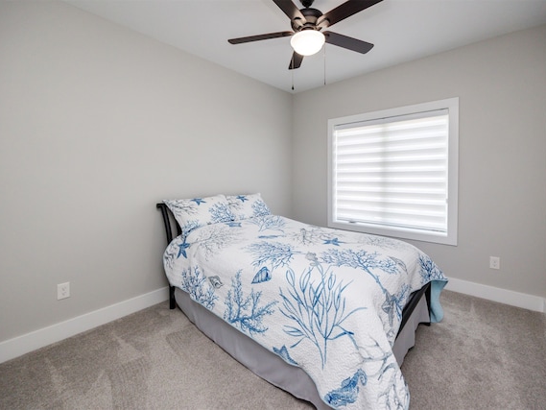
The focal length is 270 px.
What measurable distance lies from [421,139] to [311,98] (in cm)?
167

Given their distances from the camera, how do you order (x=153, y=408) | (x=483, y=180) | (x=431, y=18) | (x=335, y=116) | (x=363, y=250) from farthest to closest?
(x=335, y=116)
(x=483, y=180)
(x=431, y=18)
(x=363, y=250)
(x=153, y=408)

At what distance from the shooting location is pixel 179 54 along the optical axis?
2.77m

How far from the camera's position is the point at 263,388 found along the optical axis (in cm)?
156

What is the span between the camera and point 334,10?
5.36ft

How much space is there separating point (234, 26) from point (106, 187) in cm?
177

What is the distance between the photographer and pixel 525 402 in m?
1.39

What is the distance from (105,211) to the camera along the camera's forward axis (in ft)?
7.60

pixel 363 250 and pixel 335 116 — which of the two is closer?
pixel 363 250

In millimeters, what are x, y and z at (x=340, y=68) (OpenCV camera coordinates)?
(800, -1614, 3137)

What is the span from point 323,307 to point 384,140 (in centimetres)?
252

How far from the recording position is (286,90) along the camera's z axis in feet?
13.0

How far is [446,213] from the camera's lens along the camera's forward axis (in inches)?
110

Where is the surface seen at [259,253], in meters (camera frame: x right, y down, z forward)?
(-0.09, 0.33, 1.87)

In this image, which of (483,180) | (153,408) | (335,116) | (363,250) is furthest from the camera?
(335,116)

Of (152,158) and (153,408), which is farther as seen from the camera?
(152,158)

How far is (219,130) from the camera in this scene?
3.16m

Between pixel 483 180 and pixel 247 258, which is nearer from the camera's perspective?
pixel 247 258

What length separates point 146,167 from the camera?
2.56 meters

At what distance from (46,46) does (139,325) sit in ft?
7.32

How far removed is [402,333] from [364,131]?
2.48m

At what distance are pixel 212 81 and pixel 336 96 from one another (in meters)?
1.62

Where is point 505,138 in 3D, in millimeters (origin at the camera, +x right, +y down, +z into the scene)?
(2172, -619, 2420)
